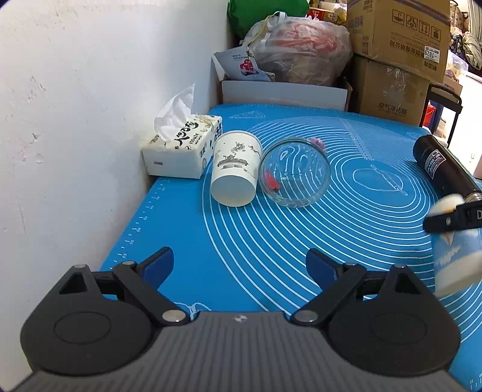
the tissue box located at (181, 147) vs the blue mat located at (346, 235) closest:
The blue mat
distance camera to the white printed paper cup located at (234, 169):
24.2 centimeters
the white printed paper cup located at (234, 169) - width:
5.2 centimeters
